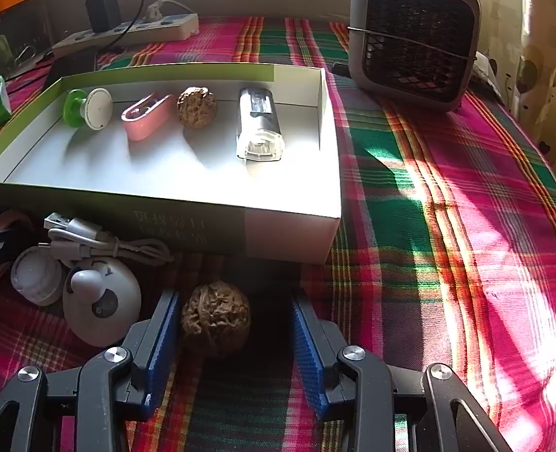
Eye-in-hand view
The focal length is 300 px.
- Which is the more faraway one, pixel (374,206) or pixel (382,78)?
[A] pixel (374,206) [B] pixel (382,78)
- B
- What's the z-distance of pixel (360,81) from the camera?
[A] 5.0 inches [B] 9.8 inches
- B
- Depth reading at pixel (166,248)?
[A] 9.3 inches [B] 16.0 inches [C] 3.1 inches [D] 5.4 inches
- D
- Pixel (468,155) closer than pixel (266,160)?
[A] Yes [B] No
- B
